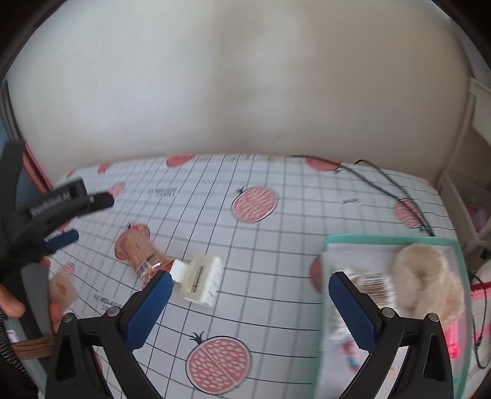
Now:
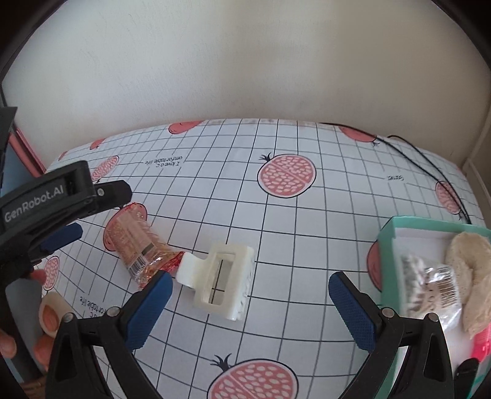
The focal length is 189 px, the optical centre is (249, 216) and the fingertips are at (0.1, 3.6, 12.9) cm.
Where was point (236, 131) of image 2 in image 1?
[219, 167]
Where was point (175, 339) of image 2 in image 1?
[166, 321]
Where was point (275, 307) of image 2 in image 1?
[236, 300]
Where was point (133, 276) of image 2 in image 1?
[140, 276]
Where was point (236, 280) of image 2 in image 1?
[206, 277]
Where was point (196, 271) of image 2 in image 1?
[182, 272]
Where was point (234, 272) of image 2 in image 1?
[205, 272]
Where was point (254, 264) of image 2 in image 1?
[223, 269]
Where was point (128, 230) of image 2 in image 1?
[136, 244]
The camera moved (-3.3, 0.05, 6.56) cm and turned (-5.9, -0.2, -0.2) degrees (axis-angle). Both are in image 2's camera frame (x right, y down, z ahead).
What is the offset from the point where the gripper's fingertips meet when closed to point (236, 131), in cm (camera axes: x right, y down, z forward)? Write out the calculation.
Same point in image 1: (219, 167)
Lens distortion: small
With the camera's turn undone = (219, 167) rotated by (5.9, 0.2, 0.2) degrees = (219, 146)
Shift in x = 219 − 236 = -17 px
Pixels from centre = 219 − 249 = -30 px
Depth = (focal length × move right − pixels from centre × move ahead) ÷ shift = (189 × (-3.3) − (-30) × 6.56) ÷ (-17) = (-623.7 − (-196.8)) ÷ (-17) = -426.9 ÷ (-17) = 25.1 cm
Right of the camera ≈ -1.8 cm
Down from the camera ≈ -12.2 cm
Offset = (right, down, depth) − fingertips = (-1.8, -12.2, 25.1) − (0.1, 3.6, 12.9) = (-1.9, -15.8, 12.2) cm
Would the fingertips close on that exact spot? no
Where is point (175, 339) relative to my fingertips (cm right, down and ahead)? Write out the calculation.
Same point in image 1: (166, 321)
Lens distortion: large, but it mostly cancels out here
With the camera's turn undone = (166, 321) rotated by (5.9, 0.2, 0.2) degrees = (171, 296)
Shift in y = 296 − 339 = -43 px
Pixels from centre = 296 − 216 = 80 px
Depth = (focal length × move down − pixels from centre × move ahead) ÷ shift = (189 × 0.05 − 80 × 6.56) ÷ (-43) = (9.45 − 524.8) ÷ (-43) = -515.35 ÷ (-43) = 12.0 cm
Right of the camera ≈ -6.0 cm
Down from the camera ≈ 9.9 cm
Offset = (right, down, depth) − fingertips = (-6.0, 9.9, 12.0) − (0.1, 3.6, 12.9) = (-6.1, 6.3, -0.9) cm
Would the fingertips close on that exact spot? no
